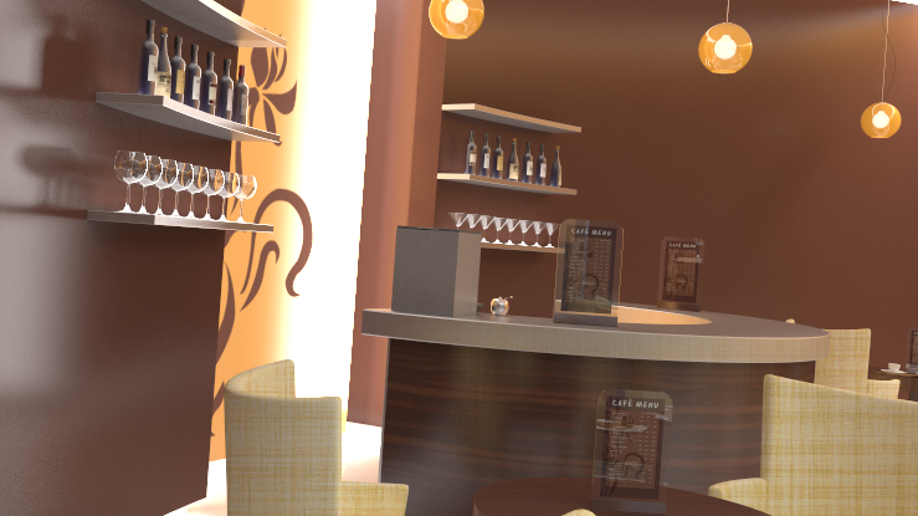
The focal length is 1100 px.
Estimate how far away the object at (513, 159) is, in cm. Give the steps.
Edges: (515, 137), (514, 181)
Real span ≈ 30.2 cm
Span in the image = √((515 - 514)² + (181 - 137)²) = 44 px
Distance from the camera = focal length × real span / span in the image = 1100 × 30.2 / 44 = 755.0 cm
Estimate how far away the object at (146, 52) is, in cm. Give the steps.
Edges: (152, 19), (146, 94)
Real span ≈ 27.9 cm
Span in the image = √((152 - 146)² + (94 - 19)²) = 75 px
Distance from the camera = focal length × real span / span in the image = 1100 × 27.9 / 75 = 409.2 cm
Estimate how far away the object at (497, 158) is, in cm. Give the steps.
Edges: (500, 136), (497, 178)
Real span ≈ 28.2 cm
Span in the image = √((500 - 497)² + (178 - 136)²) = 42 px
Distance from the camera = focal length × real span / span in the image = 1100 × 28.2 / 42 = 738.6 cm
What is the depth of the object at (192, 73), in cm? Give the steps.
Edges: (195, 44), (192, 107)
Real span ≈ 26.0 cm
Span in the image = √((195 - 192)² + (107 - 44)²) = 63 px
Distance from the camera = focal length × real span / span in the image = 1100 × 26.0 / 63 = 454.0 cm
